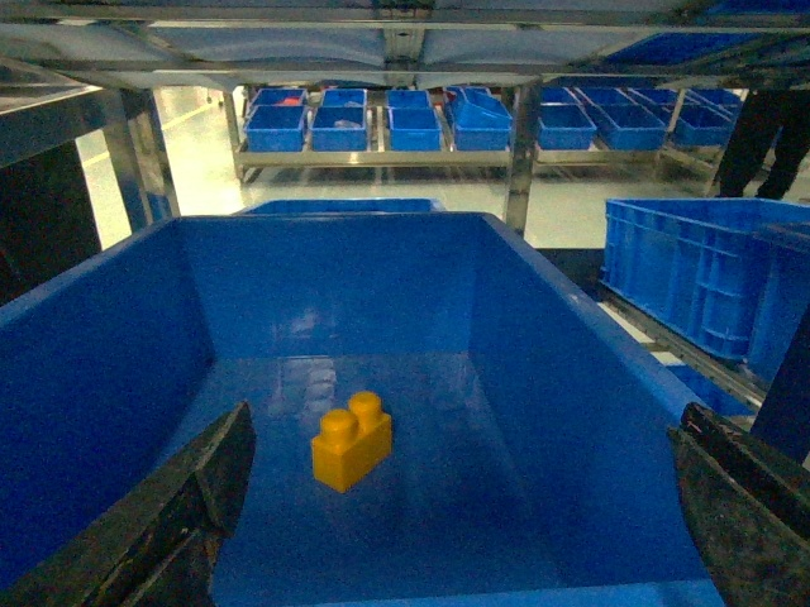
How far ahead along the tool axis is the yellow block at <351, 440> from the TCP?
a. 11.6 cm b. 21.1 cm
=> b
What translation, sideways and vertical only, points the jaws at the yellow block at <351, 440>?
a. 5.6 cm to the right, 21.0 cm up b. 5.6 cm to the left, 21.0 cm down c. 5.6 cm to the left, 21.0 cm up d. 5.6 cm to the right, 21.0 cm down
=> b
